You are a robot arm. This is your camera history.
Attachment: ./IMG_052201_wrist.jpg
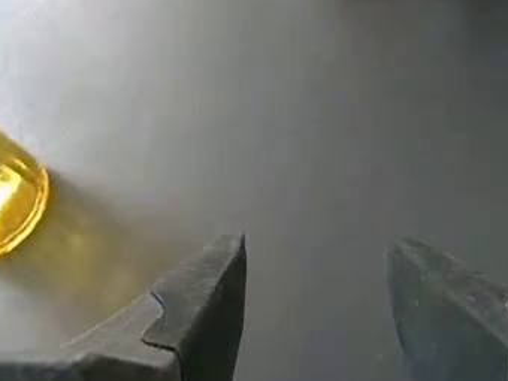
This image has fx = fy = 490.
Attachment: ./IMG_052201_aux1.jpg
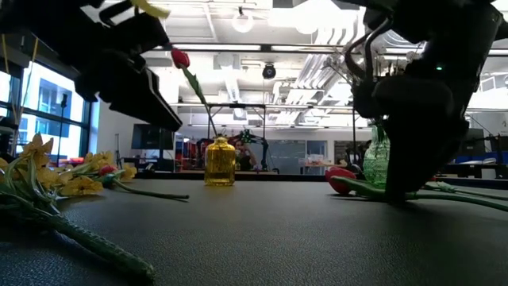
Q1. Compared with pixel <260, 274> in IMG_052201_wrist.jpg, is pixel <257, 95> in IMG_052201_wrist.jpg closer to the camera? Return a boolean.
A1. False

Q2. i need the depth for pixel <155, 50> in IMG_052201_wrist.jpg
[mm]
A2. Roughly 298 mm.

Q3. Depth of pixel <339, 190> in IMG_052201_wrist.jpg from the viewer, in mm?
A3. Roughly 216 mm.

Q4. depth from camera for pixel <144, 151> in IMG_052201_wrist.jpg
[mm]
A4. Roughly 262 mm.

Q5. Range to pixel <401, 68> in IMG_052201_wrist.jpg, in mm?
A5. Roughly 237 mm.

